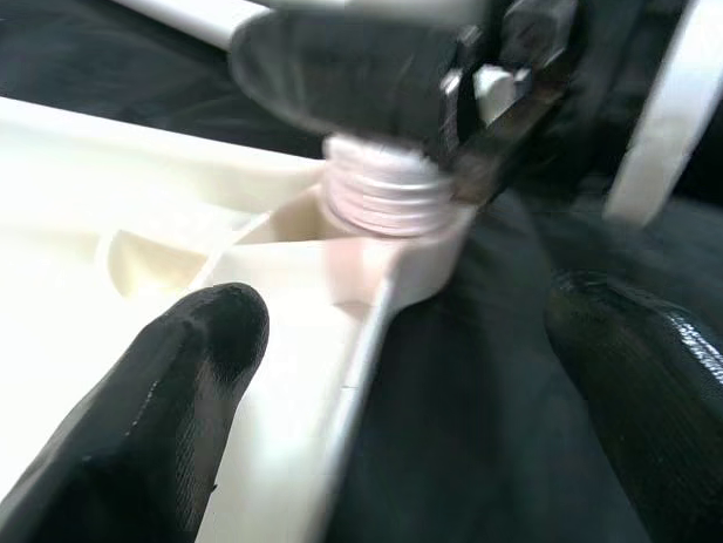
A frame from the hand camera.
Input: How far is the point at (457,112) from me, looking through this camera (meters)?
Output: 0.080 m
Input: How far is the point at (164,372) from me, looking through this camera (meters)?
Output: 0.065 m
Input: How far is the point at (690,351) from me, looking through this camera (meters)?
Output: 0.064 m
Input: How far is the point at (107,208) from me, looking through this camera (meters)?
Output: 0.186 m
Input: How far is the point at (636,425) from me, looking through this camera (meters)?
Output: 0.070 m
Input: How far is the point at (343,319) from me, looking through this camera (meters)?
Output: 0.162 m
